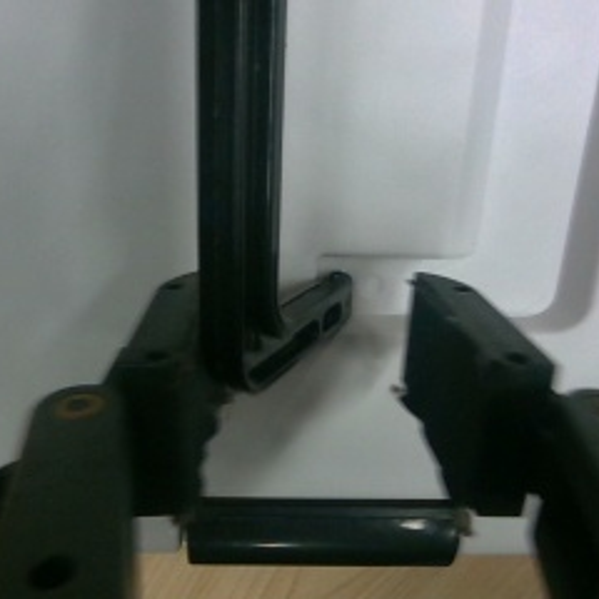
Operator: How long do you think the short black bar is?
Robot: ~2.5 inches
